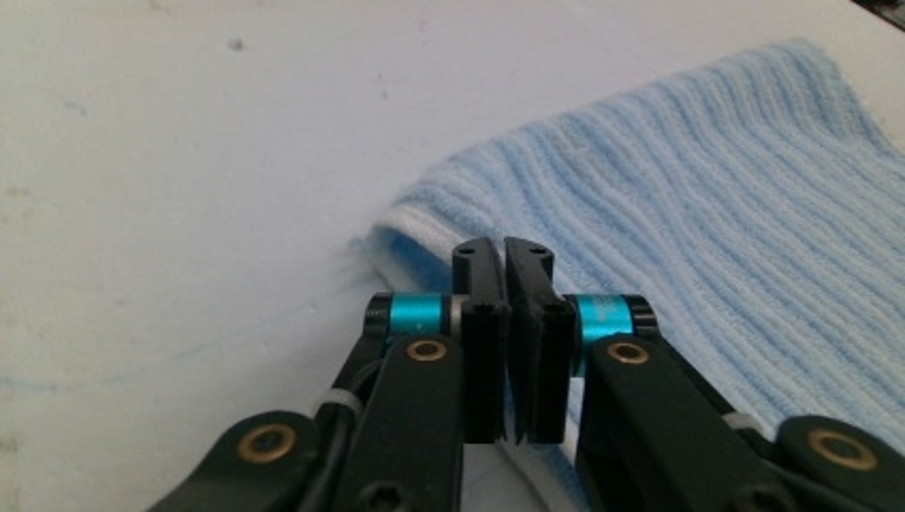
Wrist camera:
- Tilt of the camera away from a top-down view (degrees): 39
